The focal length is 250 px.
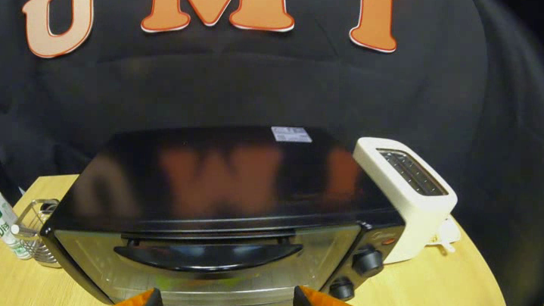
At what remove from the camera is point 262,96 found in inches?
23.77

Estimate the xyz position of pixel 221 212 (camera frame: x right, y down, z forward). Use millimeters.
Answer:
(-37, 50, 176)

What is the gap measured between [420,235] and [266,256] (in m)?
0.29

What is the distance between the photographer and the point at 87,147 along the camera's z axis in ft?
1.96

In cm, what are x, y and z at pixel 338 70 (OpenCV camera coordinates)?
(17.9, -25.0, 60.0)

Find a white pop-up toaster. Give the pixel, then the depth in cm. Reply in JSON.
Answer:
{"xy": [409, 195], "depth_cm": 29.4}

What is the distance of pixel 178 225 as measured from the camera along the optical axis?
0.16 meters

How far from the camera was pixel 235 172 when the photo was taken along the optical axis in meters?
0.23

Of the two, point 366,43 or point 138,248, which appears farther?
point 366,43

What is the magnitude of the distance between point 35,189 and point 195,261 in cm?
65.1

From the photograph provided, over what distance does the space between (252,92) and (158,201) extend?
18.46 inches

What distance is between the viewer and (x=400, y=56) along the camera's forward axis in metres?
0.60

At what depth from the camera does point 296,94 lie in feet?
2.02

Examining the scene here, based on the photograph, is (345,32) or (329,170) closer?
(329,170)

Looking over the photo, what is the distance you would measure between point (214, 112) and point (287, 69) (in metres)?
0.22

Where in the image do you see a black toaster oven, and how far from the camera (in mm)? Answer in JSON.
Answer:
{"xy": [218, 213], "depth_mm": 175}

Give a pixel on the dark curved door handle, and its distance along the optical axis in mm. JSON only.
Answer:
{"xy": [208, 255], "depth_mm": 149}

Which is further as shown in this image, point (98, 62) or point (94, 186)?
point (98, 62)

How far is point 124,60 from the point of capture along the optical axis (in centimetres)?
49.1

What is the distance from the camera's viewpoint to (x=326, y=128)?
0.68m

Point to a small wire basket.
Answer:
[41, 232]
